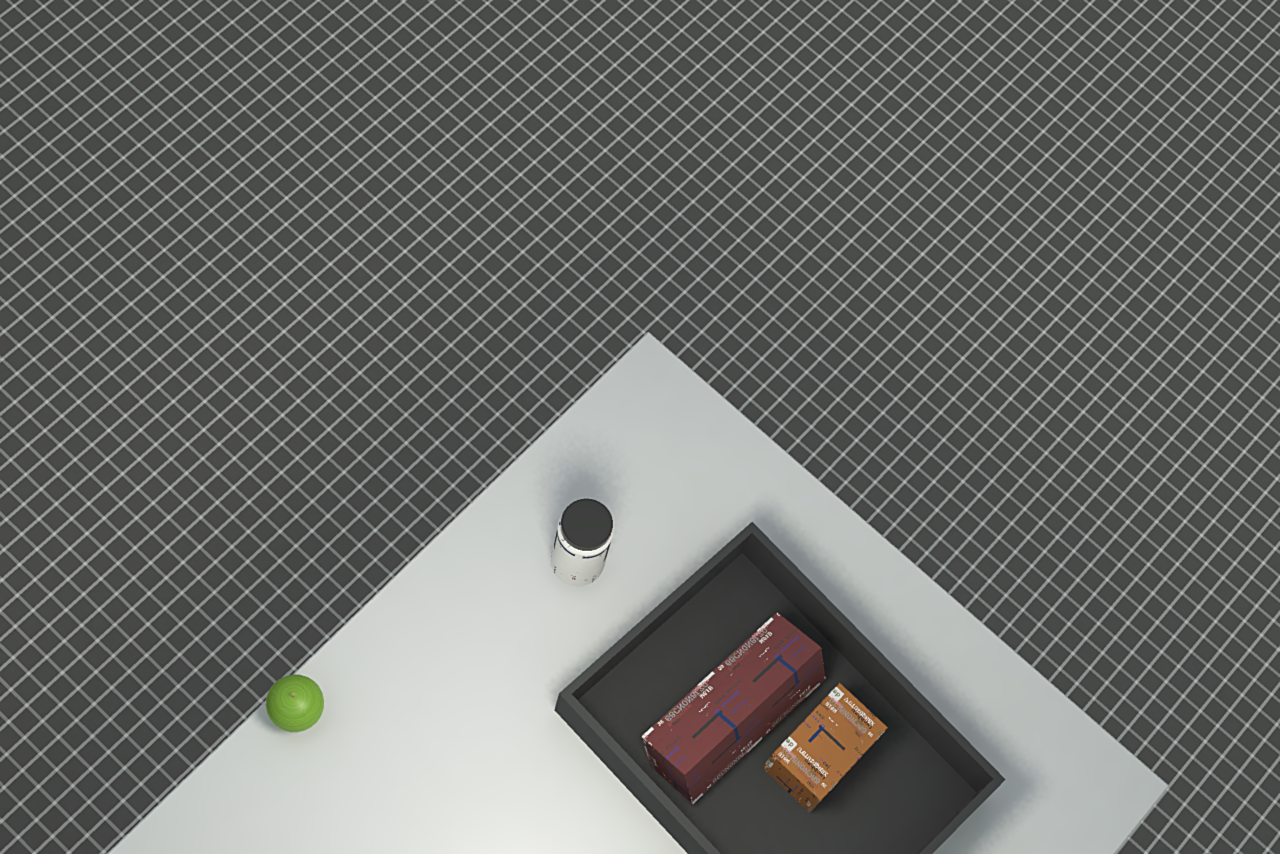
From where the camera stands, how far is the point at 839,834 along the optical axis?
7.325 feet

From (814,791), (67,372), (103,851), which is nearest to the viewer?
(814,791)

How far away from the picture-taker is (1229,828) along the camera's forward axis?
306.4 cm

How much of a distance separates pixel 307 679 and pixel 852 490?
49.19 inches

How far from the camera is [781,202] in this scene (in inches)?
133.55

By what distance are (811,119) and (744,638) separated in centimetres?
140.0

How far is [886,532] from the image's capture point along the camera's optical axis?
10.455 ft

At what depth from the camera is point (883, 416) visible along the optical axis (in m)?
3.26

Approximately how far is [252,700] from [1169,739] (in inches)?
55.27

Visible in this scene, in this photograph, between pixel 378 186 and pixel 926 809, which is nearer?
pixel 926 809

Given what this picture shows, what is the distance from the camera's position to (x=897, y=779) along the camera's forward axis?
2263mm

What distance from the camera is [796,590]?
229.0cm

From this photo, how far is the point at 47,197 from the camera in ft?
10.66

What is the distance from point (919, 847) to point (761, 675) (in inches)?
10.47

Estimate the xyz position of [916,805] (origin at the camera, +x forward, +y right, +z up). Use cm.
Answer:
(225.4, 31.1, -42.5)

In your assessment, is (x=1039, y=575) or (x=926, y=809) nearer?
(x=926, y=809)

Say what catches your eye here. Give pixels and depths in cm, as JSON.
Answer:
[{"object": "jar", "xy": [582, 542], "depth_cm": 218.6}]

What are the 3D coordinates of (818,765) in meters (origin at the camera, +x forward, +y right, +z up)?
(2.191, 0.195, -0.370)
